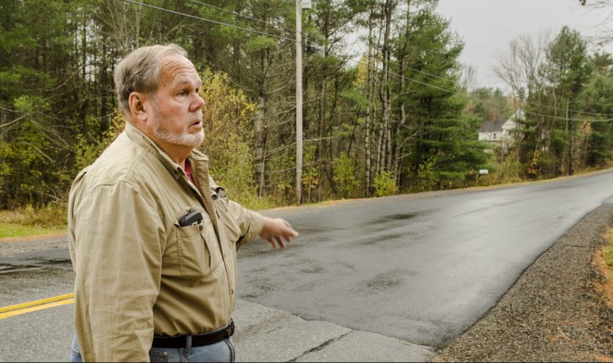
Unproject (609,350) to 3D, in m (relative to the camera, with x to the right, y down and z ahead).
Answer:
(2.81, 1.57, 4.05)

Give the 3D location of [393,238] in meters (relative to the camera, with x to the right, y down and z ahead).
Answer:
(1.92, 1.25, 9.63)

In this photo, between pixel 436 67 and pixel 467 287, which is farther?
pixel 436 67

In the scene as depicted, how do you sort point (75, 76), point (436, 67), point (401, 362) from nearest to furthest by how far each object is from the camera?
point (401, 362) < point (75, 76) < point (436, 67)

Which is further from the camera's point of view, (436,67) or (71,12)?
(436,67)

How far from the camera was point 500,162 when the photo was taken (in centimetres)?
4116

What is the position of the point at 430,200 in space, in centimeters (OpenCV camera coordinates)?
(532, 81, 1877)

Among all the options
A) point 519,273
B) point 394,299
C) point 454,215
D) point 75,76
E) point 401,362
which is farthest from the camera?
point 75,76

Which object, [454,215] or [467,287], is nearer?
[467,287]

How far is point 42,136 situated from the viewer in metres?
18.8

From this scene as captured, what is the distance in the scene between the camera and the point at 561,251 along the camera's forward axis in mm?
8648

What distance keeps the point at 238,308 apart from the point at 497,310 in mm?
3070

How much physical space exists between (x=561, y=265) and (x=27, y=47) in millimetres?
19196

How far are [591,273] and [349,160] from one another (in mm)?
21537

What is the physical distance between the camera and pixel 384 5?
2533 centimetres

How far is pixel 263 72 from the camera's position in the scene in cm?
2177

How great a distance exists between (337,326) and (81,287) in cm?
343

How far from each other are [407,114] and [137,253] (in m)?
29.3

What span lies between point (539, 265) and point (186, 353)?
24.1ft

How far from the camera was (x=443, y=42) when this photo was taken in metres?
27.0

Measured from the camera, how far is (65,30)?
60.0 ft

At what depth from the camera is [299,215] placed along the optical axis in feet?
44.0

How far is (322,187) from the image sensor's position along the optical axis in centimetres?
2909
